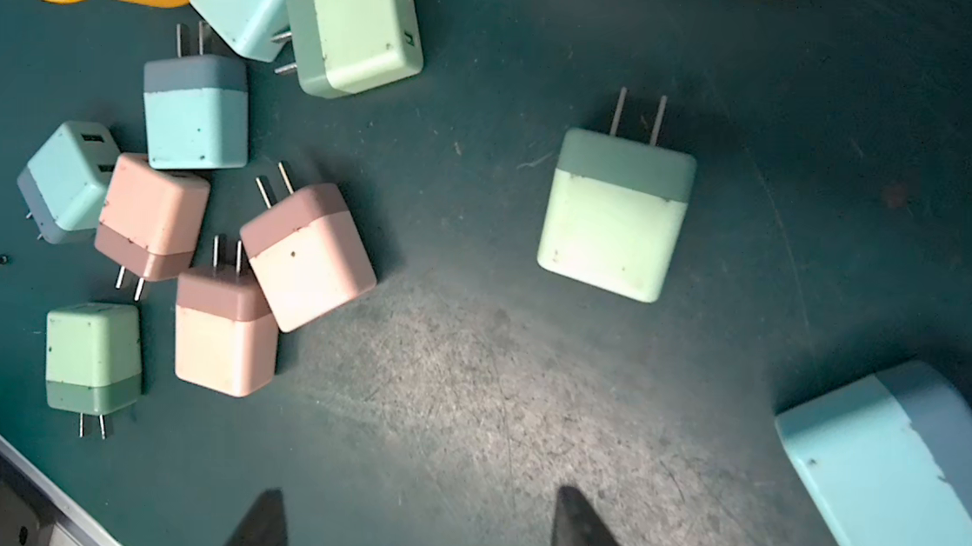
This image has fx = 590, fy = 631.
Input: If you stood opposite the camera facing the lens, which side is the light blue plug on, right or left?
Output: left
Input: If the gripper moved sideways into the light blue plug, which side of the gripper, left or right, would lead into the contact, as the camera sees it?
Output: right
